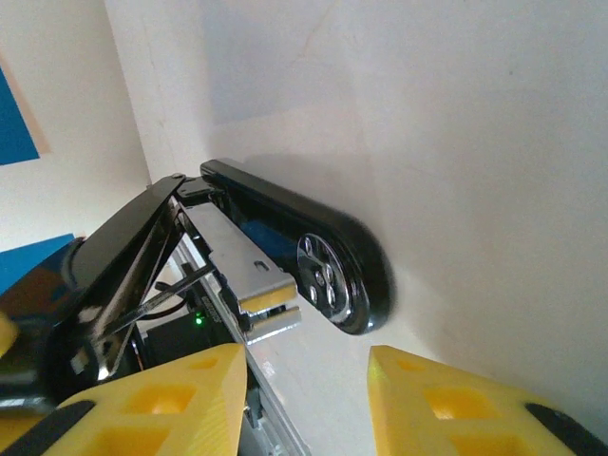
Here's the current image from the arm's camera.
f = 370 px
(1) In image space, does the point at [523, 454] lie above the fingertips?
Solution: no
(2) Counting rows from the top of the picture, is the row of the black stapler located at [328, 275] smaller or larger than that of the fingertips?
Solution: smaller
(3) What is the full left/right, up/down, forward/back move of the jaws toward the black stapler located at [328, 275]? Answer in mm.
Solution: 6 millimetres right / 14 millimetres up / 18 millimetres forward
